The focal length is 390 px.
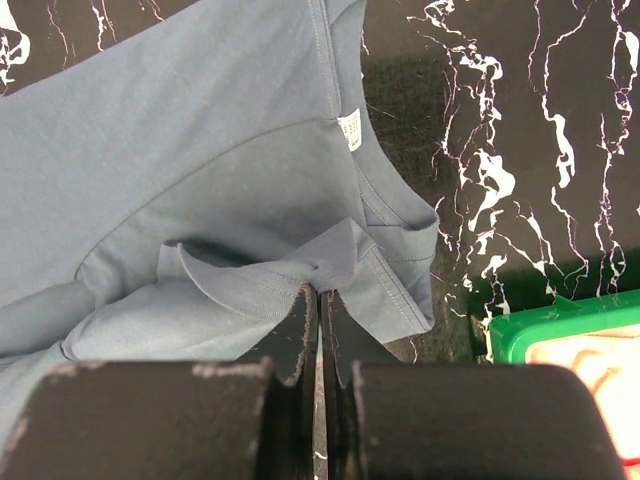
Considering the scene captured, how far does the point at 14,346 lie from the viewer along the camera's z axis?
0.290 meters

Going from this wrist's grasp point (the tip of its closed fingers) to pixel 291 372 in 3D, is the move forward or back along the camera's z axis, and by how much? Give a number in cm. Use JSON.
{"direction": "back", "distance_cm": 7.7}

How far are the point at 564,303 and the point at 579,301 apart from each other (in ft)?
0.084

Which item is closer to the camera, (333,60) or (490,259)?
(333,60)

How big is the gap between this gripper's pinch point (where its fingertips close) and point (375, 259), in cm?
11.6

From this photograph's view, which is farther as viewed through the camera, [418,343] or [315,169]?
[418,343]

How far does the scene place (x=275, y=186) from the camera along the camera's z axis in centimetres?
27.9

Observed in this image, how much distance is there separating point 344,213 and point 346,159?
38 mm

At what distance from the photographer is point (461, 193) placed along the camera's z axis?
285 mm

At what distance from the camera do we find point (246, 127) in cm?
27.3

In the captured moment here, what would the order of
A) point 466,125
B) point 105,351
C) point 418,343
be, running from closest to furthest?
point 105,351 → point 466,125 → point 418,343

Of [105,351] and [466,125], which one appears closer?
[105,351]

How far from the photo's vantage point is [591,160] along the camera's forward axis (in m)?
0.285

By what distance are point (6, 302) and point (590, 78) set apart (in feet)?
1.485

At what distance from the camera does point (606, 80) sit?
0.910ft

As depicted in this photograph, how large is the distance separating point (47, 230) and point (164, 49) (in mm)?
152

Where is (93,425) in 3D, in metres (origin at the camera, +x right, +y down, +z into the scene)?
(-0.019, 0.015, 0.031)

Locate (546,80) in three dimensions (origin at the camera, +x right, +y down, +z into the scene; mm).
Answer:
(158, -117, 276)

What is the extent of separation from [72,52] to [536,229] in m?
0.352

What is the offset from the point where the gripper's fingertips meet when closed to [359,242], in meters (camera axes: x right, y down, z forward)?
(0.025, -0.021, 0.112)

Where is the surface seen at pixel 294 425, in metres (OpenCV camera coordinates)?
(-0.004, 0.024, 0.052)

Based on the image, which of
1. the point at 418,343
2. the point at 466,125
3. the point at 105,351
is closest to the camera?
the point at 105,351

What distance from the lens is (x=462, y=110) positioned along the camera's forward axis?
10.90 inches

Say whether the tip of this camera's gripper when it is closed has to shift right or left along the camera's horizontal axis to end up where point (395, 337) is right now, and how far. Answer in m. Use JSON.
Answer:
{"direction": "right", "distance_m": 0.051}

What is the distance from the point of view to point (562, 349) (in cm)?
28.6

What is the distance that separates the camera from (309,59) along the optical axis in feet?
0.880

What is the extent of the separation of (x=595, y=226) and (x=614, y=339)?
0.083 meters
